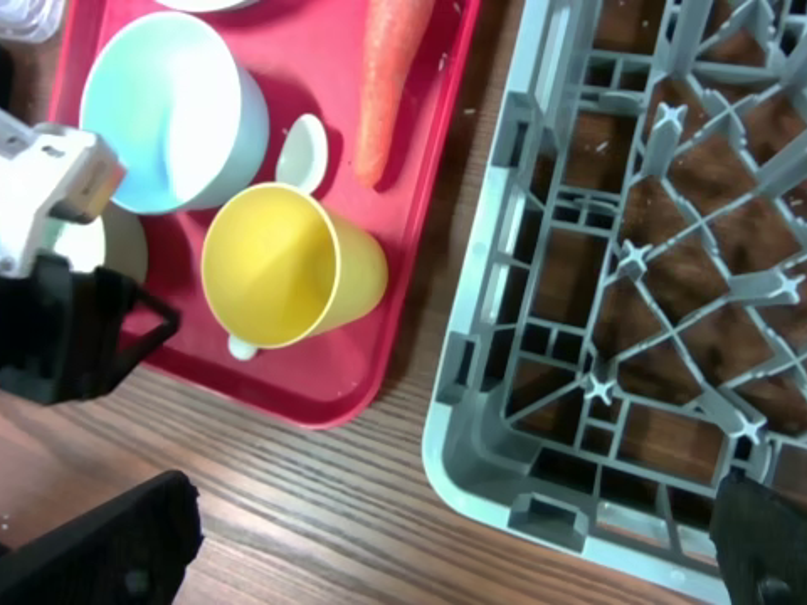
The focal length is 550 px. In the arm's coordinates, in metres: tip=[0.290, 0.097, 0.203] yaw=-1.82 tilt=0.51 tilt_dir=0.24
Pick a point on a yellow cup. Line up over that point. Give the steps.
Yellow cup: at (293, 263)
Spot straight below the gripper: (553, 371)
Gap right in the picture ≈ -0.144 m
Gap up in the picture ≈ 0.059 m
Picture right, in the arm's axes = (cos(yaw), sin(yaw)) = (cos(-1.82), sin(-1.82)) = (-0.247, -0.969)
Picture up, in the arm's axes = (-sin(yaw), cos(yaw)) = (0.969, -0.247)
Move = gap right × picture right + gap up × picture up = -0.144 × (-0.247, -0.969) + 0.059 × (0.969, -0.247) = (0.093, 0.125) m
Target = tip + move = (0.290, 0.097) + (0.093, 0.125) = (0.383, 0.222) m
Distance to move = √(0.093² + 0.125²) = 0.156 m
Lined up to begin with (within 0.02 m)? 0.156 ≥ 0.02, so no
